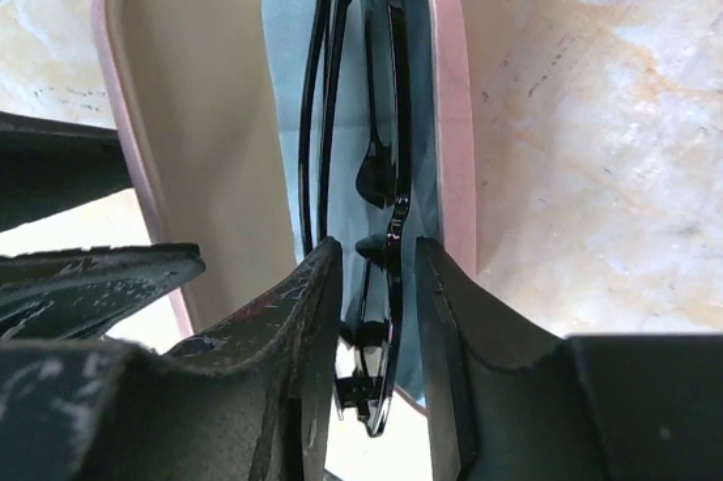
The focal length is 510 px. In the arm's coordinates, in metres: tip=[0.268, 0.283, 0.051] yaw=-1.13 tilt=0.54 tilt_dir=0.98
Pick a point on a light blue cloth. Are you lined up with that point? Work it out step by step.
Light blue cloth: pixel (288, 3)
Going straight down, the gripper lands at: (381, 246)
Error right in the picture ≈ -0.034 m
Error up in the picture ≈ 0.065 m
Picture right, in the arm's axes = (cos(yaw), sin(yaw)) = (cos(-1.13), sin(-1.13)) = (0.427, -0.904)
Picture up, in the arm's axes = (-sin(yaw), cos(yaw)) = (0.904, 0.427)
Move = error right × picture right + error up × picture up = -0.034 × (0.427, -0.904) + 0.065 × (0.904, 0.427) = (0.044, 0.058) m
Target = tip + move = (0.268, 0.283) + (0.044, 0.058) = (0.312, 0.341) m
Distance to move = √(0.044² + 0.058²) = 0.073 m
Lined up (within 0.02 m)? 0.073 ≥ 0.02, so no
